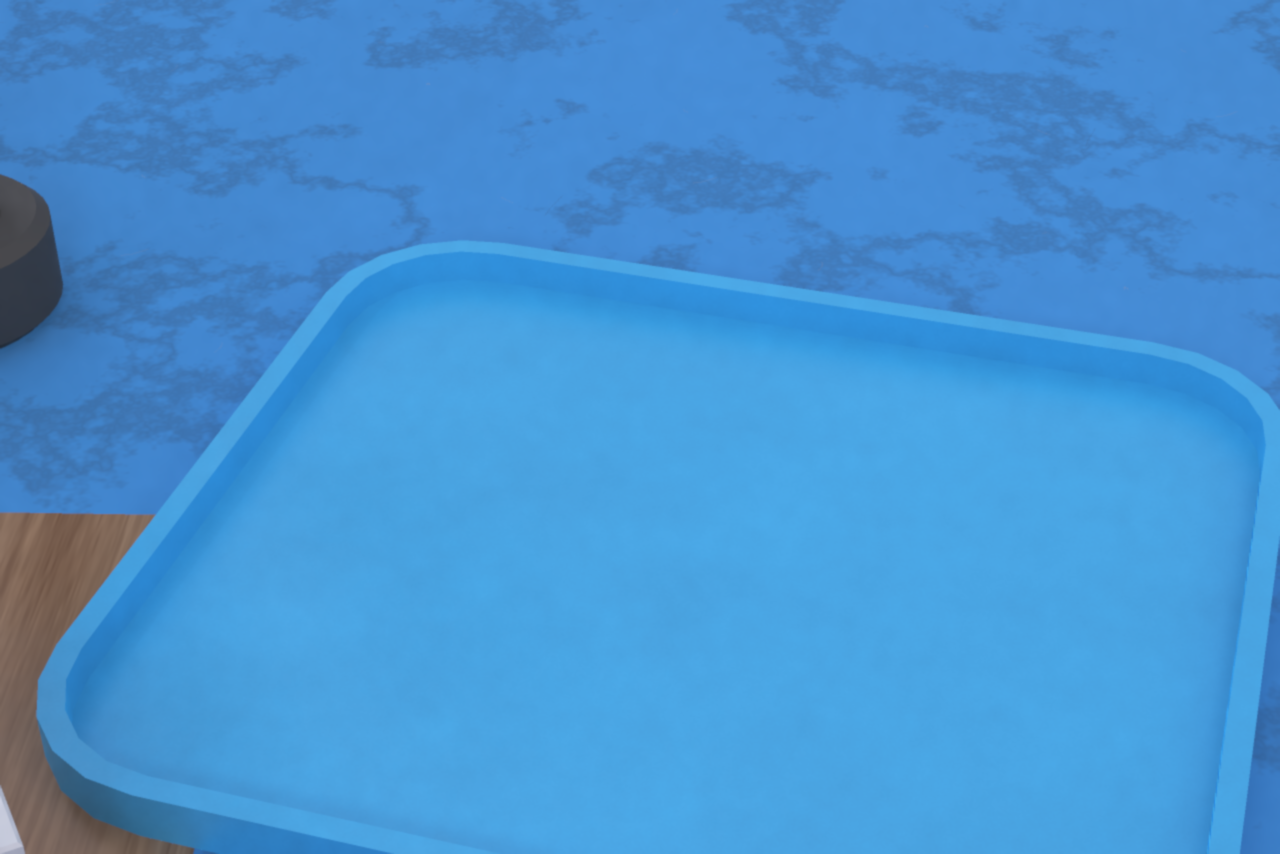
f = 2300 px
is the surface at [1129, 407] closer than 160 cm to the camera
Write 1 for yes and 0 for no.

1

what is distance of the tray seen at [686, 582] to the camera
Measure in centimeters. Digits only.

65.0

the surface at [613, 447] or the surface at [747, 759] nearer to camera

surface at [747, 759]

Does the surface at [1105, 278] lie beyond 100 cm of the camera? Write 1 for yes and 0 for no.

0

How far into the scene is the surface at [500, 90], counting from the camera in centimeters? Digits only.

89.9

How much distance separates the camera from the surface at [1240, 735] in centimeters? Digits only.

58.2

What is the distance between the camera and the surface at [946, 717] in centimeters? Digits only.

60.4

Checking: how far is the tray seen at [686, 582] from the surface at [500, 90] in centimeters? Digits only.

31.2

